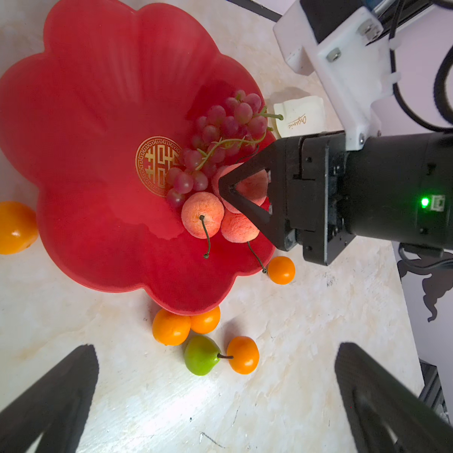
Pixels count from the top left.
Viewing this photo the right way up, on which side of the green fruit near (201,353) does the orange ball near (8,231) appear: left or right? left
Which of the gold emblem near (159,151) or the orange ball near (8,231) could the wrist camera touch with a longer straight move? the gold emblem
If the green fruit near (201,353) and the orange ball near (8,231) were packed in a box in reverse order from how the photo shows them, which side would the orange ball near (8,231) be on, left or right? right
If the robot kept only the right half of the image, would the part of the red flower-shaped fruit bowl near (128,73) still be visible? no
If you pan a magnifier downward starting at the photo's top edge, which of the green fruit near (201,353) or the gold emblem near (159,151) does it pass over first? the gold emblem
